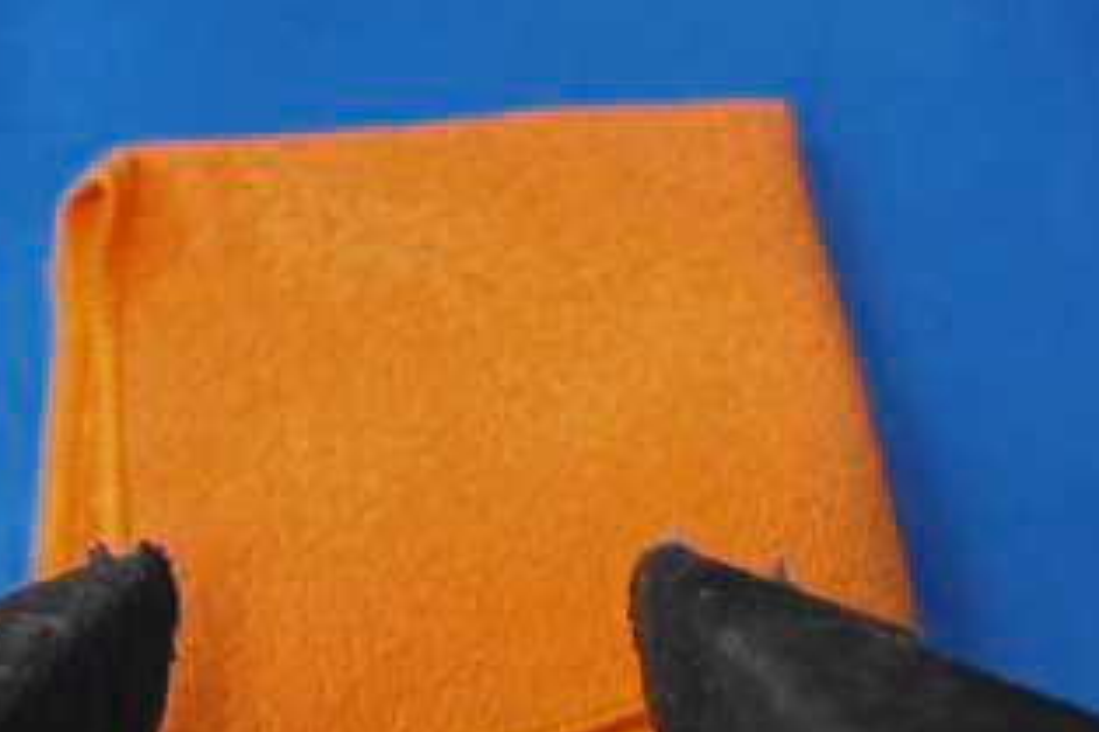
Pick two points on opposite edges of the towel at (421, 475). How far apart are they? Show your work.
True span ≈ 15.0 cm
Endpoints: (35, 562), (858, 378)
Span in pixels = √((858 − 35)² + (562 − 378)²) = 843 px
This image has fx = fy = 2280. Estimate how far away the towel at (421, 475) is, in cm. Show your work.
Depth = focal length × true span ÷ span in pixels = 2280 × 15.0 ÷ 843 = 40.6 cm
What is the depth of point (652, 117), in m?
0.44
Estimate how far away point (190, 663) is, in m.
0.38
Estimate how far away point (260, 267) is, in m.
0.43
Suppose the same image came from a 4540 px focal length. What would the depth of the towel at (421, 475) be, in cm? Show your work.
Depth = focal length × true span ÷ span in pixels = 4540 × 15.0 ÷ 843 = 80.8 cm
